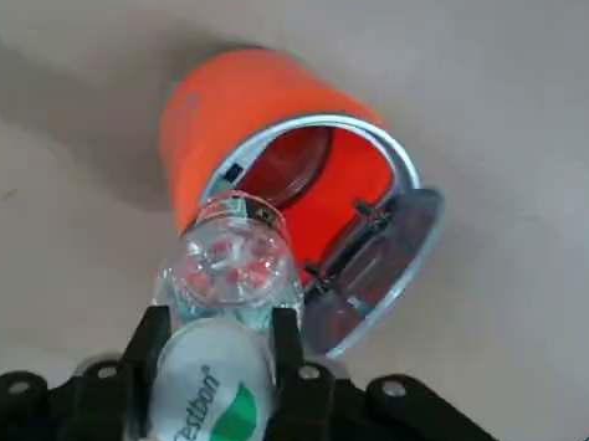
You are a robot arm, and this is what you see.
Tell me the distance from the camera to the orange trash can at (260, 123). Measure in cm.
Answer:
29.5
